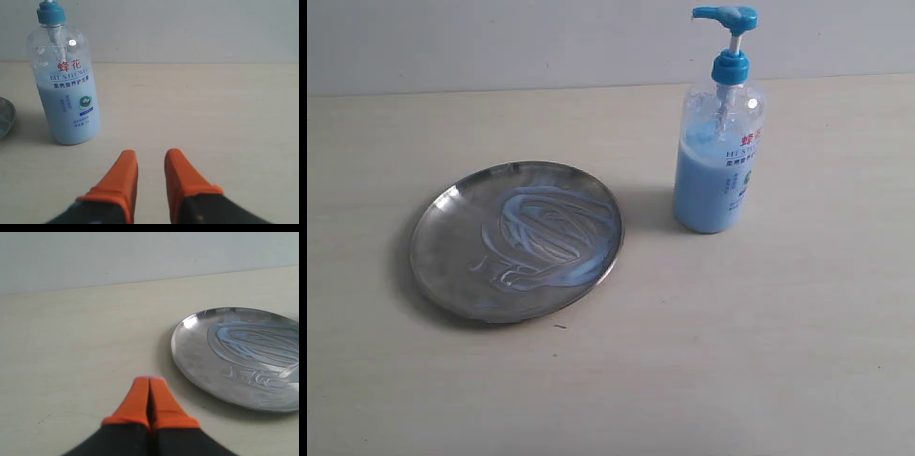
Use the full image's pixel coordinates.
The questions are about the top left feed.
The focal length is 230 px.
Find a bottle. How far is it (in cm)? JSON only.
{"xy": [67, 89], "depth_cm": 33.7}
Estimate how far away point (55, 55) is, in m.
0.312
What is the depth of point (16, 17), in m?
0.615
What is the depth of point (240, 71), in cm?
65.2
